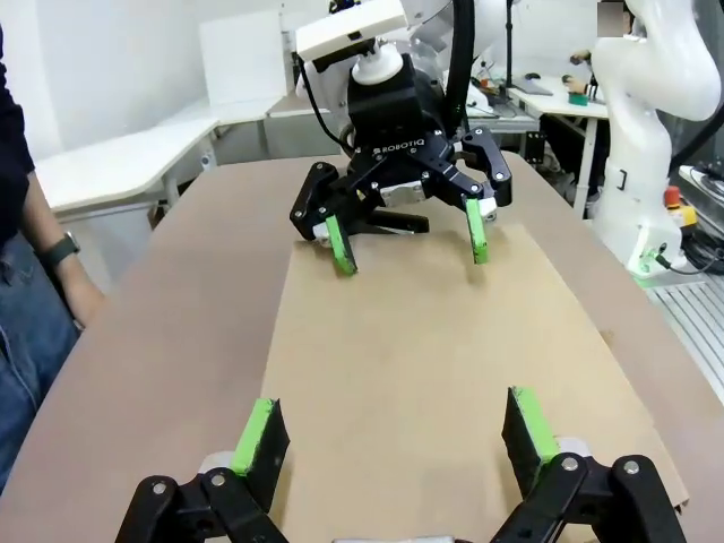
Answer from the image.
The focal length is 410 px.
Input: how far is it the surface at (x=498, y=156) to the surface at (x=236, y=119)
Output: Roughly 148.6 cm
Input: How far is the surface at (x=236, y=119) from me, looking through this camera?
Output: Roughly 151.1 cm
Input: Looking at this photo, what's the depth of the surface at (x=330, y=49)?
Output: Roughly 25.9 cm
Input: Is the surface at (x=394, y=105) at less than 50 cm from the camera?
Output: Yes
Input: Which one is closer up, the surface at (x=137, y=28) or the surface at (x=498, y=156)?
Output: The surface at (x=498, y=156)
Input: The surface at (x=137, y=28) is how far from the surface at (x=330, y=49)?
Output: Roughly 226.2 cm
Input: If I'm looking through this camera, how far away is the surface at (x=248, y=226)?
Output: Roughly 52.4 cm
